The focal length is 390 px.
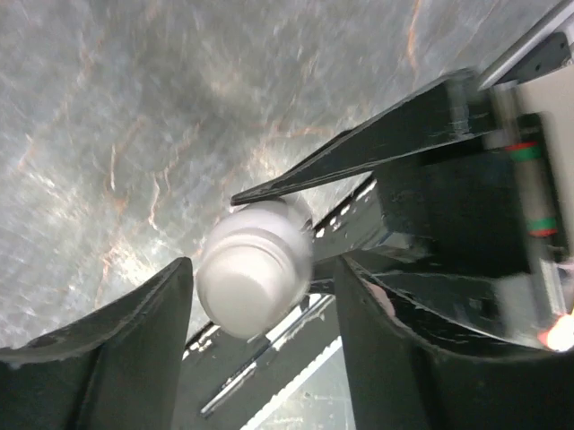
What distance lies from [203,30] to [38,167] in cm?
15.9

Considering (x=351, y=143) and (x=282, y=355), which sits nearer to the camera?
(x=351, y=143)

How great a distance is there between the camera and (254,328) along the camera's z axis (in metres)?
0.123

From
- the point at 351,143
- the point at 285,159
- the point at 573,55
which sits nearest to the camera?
the point at 351,143

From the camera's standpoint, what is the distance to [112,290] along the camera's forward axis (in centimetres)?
31.4

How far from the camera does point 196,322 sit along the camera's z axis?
354 mm

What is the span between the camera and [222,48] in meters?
0.301

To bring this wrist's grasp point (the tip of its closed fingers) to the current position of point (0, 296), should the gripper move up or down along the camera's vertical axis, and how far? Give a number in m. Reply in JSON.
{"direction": "down", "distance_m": 0.043}

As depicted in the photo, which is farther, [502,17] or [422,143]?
[502,17]

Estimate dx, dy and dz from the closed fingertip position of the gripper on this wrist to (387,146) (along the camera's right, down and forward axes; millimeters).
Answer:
(47, -45, 0)

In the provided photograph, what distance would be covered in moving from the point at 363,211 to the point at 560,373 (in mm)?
357

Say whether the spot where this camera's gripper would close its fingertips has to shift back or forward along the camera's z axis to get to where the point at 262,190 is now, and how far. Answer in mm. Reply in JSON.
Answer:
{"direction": "forward", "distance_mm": 35}

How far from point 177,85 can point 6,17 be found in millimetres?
115

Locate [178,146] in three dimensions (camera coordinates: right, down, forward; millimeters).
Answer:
(-87, -55, 306)

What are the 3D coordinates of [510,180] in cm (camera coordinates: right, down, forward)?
(7.2, -1.1, 12.8)

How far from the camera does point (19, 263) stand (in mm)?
280

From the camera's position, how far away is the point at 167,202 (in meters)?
0.314

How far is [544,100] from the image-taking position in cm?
12.7

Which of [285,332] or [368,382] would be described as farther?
[285,332]

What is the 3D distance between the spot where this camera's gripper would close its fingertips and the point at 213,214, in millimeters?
192

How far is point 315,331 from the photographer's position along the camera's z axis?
406mm

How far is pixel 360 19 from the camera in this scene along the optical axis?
1.118ft

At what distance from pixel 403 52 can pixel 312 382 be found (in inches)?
13.80

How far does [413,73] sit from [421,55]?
0.017 m

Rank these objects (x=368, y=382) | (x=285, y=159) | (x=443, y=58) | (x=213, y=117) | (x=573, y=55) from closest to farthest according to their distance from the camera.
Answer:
(x=368, y=382), (x=213, y=117), (x=285, y=159), (x=443, y=58), (x=573, y=55)

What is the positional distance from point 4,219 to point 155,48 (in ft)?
0.548

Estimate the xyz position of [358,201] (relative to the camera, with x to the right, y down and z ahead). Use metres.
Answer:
(0.070, -0.014, 0.390)
